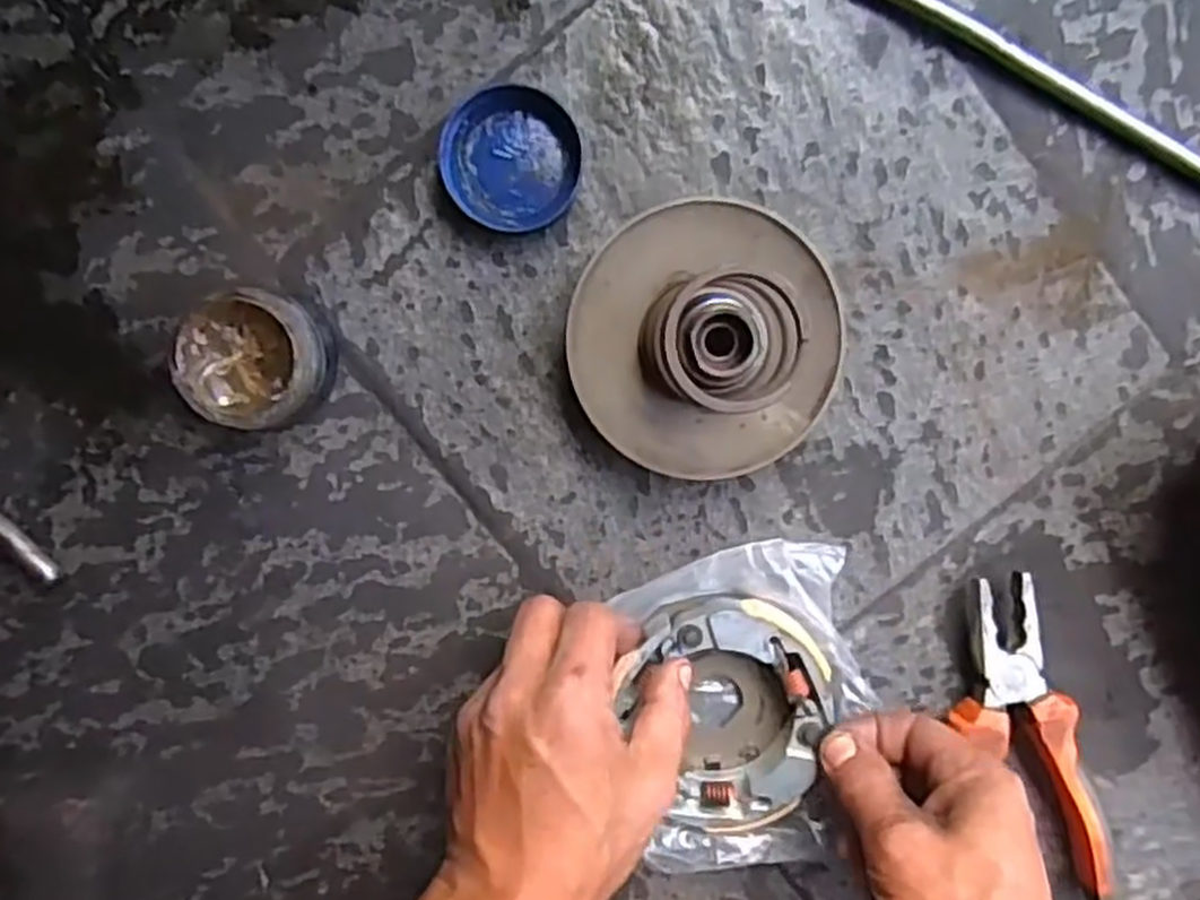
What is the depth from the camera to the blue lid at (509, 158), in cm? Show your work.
Opposite edges: (509, 84), (509, 234)
Real size across the view ≈ 6.6 cm
Size in the image = 234 − 84 = 150 px
Focal length ≈ 890 px
Depth = focal length × real size ÷ size in the image = 890 × 6.6 ÷ 150 = 39.2 cm
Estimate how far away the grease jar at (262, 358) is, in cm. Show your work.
Opposite edges: (168, 361), (336, 361)
Real size across the view ≈ 7.3 cm
Size in the image = 336 − 168 = 168 px
Depth = focal length × real size ÷ size in the image = 890 × 7.3 ÷ 168 = 38.7 cm
